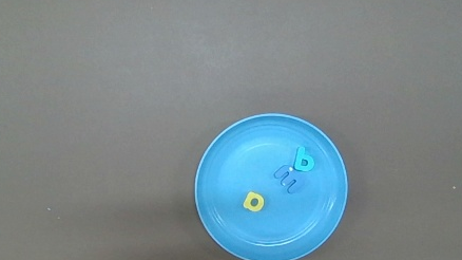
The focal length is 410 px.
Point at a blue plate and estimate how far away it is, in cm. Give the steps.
Location: (270, 183)
Endpoints: (217, 242), (324, 135)
Span in the image = √((324 − 217)² + (242 − 135)²) = 151 px
True span ≈ 19.5 cm
Distance = focal length × true span / span in the image = 410 × 19.5 / 151 = 52.9 cm
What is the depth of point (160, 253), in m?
0.562
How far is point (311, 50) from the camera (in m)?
0.531
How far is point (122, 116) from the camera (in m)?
0.543
